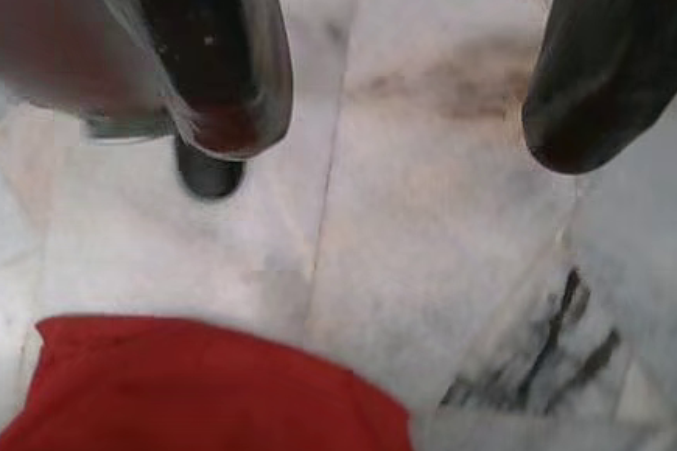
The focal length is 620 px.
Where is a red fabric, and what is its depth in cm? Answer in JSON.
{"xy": [151, 417], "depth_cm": 49.2}
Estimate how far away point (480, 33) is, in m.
0.68
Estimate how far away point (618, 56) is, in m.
0.07
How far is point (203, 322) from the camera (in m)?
0.60
